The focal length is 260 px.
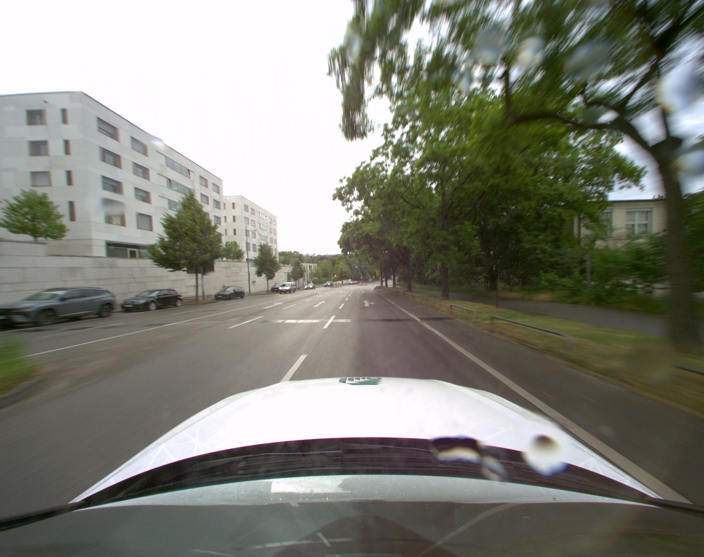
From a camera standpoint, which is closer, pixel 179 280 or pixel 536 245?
pixel 536 245

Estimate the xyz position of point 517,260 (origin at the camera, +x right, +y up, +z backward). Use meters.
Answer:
(10.17, 1.02, -16.74)

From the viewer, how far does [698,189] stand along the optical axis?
11.9m

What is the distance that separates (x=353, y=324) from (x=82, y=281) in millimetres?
23744

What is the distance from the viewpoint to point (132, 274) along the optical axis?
81.6ft

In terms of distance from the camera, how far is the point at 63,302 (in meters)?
12.5

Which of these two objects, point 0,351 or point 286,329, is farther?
point 286,329

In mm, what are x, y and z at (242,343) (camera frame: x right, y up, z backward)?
(-2949, -1688, -6778)

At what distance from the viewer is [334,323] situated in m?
9.64

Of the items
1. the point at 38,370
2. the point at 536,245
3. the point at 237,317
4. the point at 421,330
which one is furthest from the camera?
the point at 536,245

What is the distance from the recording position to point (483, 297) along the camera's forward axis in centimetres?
1864

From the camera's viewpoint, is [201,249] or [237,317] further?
[201,249]

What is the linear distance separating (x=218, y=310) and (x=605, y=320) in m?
19.0

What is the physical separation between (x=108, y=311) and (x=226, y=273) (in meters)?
28.6

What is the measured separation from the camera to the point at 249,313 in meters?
13.8

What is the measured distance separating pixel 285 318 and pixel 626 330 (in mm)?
11262

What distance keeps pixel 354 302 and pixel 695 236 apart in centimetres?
1625

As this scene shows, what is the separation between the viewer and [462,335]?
7298 millimetres

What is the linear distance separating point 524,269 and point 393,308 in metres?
8.23

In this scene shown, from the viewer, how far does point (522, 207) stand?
48.6 ft

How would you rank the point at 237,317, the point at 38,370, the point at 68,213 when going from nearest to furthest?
the point at 38,370 < the point at 237,317 < the point at 68,213

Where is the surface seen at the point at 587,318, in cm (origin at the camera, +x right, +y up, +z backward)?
(745, -133, -850)

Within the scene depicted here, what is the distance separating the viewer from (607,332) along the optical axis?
6.13 metres
